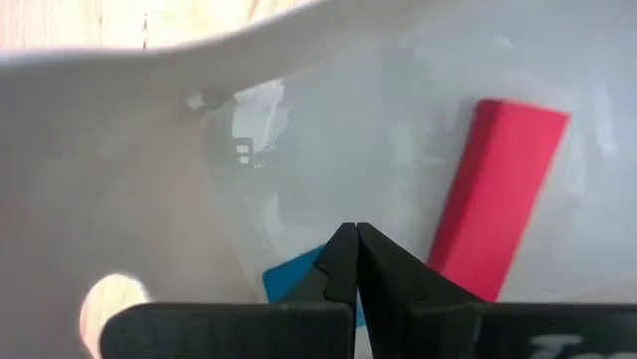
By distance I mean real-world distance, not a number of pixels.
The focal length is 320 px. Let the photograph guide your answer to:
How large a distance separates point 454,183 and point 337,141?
2.16 inches

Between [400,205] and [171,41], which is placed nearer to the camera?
[171,41]

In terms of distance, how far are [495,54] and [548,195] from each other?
68 millimetres

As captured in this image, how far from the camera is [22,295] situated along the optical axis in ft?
0.478

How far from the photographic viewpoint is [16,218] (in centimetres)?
13.8

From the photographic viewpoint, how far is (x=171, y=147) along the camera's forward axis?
13.3cm

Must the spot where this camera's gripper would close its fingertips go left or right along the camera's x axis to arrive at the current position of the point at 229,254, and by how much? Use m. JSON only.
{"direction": "left", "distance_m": 0.052}

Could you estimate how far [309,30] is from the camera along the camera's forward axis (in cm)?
12.4

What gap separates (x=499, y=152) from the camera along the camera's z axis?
129mm

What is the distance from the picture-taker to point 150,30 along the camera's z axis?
0.398 ft

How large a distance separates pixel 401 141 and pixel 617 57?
0.310ft

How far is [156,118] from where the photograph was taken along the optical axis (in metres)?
0.130

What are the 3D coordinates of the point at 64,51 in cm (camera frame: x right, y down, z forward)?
(-9.9, -5.0, 12.2)

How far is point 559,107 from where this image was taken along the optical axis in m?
0.135

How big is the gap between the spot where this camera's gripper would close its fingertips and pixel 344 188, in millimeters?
35

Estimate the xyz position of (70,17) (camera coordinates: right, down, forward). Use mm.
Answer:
(-94, -62, 119)

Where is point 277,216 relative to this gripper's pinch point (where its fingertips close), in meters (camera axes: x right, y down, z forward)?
(-0.030, -0.004, 0.033)

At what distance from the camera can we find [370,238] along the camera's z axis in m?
0.089

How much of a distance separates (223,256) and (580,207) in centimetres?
16.6

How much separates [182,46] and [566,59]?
0.506ft

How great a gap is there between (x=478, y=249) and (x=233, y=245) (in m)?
0.108

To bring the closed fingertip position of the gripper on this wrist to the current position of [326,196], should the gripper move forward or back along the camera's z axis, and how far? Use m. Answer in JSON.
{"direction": "forward", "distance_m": 0.031}

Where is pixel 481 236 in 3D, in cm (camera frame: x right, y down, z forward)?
(6.9, 2.3, 13.8)
